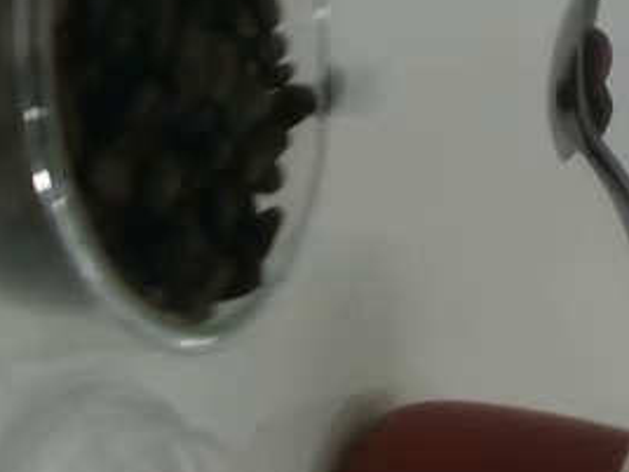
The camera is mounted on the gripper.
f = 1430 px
Q1. Which one is closer up, pixel x=339, y=463 or pixel x=472, y=172?
A1. pixel x=339, y=463

Q2. Next: depth of pixel x=386, y=59 minus depth of pixel x=71, y=177. [mm]
A2. 277

Q3. Roughly how much farther back than pixel x=287, y=153 is pixel x=390, y=264? [mm]
A3. 218

Q4. Camera-to-pixel x=55, y=395 range? [mm]
A4. 311

Q5. How far off is pixel x=339, y=463 from pixel x=386, y=59? [mm]
A5. 131

